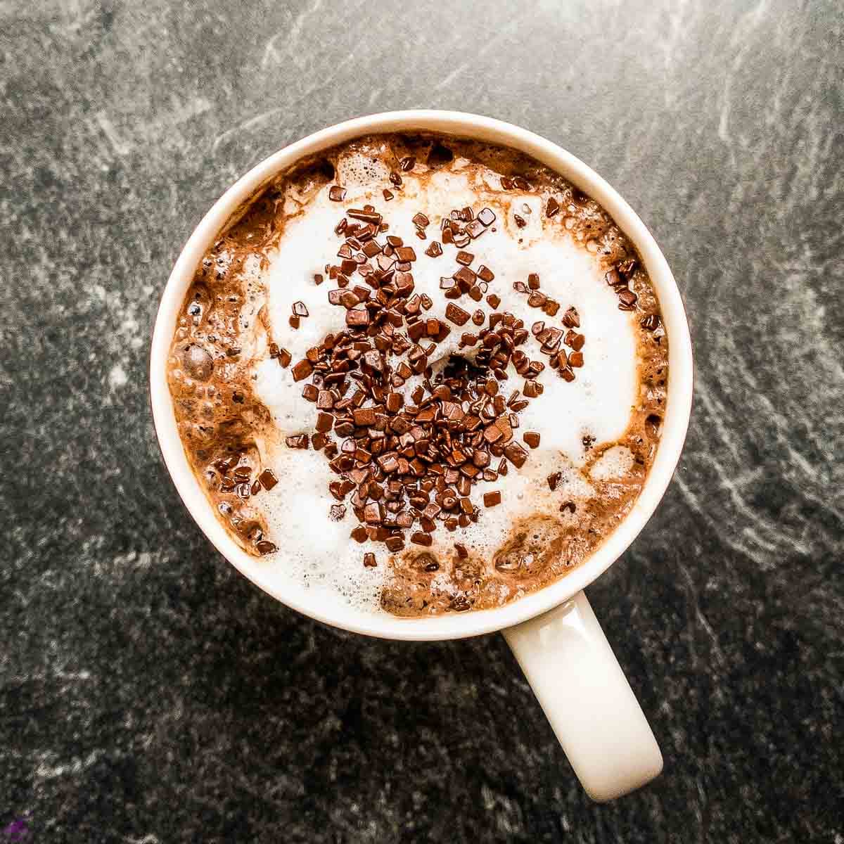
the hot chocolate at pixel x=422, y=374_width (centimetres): 7.8
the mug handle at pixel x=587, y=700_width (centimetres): 1.4
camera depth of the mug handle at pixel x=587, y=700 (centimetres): 19.8
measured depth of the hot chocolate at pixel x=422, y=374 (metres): 0.206
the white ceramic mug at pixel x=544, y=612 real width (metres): 0.075
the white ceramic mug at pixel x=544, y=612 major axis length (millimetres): 115
